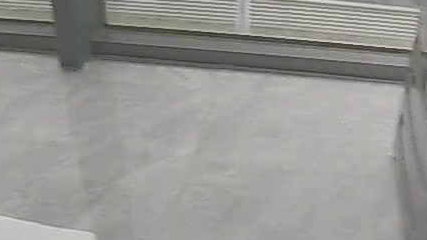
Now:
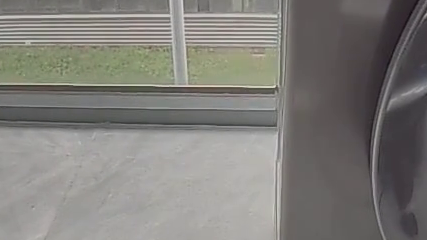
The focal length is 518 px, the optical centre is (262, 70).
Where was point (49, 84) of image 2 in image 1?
[176, 28]
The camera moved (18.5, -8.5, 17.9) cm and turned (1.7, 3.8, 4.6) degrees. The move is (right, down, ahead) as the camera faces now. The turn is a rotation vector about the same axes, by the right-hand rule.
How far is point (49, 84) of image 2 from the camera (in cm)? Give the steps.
Same point in image 1: (176, 28)
Lens distortion: too large to triangulate
Depth: about 122.1 cm
